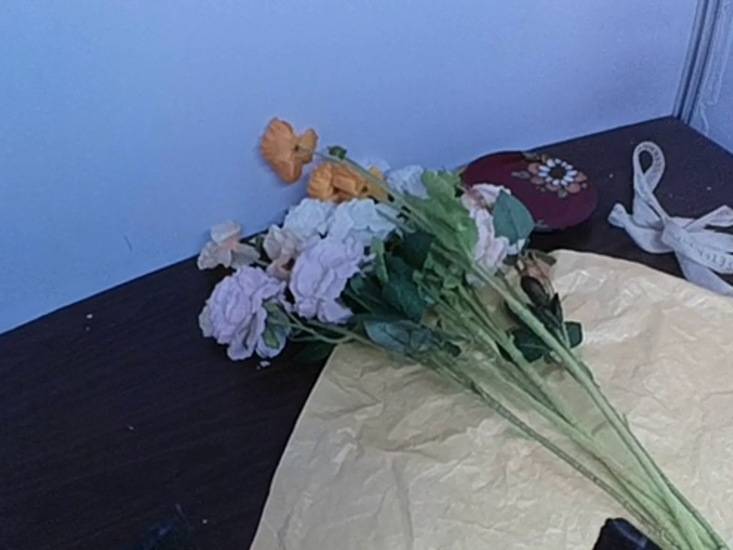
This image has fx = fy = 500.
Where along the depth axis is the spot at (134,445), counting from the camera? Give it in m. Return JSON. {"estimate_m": 0.355}
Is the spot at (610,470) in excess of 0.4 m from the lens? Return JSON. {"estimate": false}
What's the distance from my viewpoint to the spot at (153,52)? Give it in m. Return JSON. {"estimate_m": 0.390}
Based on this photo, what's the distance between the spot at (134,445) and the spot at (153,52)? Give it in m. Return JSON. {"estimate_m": 0.335}
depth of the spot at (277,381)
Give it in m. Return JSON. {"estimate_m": 0.394}
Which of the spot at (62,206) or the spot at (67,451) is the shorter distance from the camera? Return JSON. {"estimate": "spot at (67,451)"}
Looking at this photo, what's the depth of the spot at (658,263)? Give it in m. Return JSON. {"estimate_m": 0.455}
